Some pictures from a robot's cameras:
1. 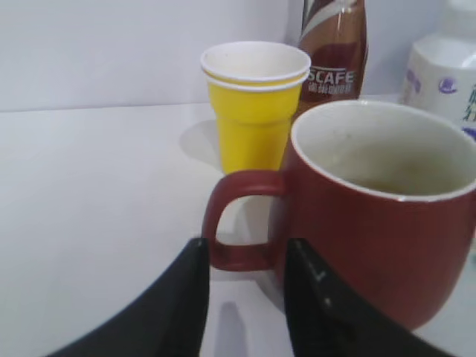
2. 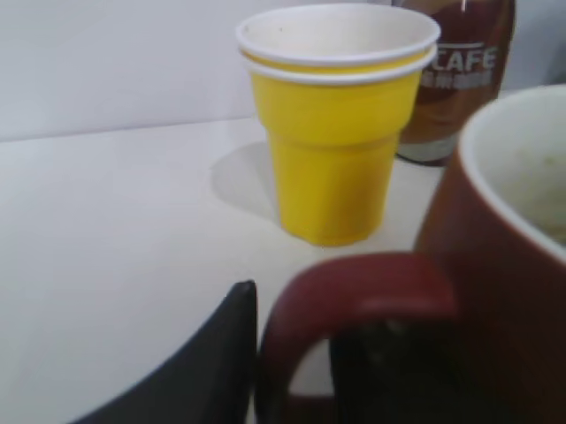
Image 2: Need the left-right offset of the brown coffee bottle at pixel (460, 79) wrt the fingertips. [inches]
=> For the brown coffee bottle at pixel (460, 79): 3.1 inches right.
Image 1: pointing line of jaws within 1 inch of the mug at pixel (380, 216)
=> No.
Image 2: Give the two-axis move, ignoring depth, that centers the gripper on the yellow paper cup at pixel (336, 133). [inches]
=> Approximately 0.6 inches right and 1.7 inches up.
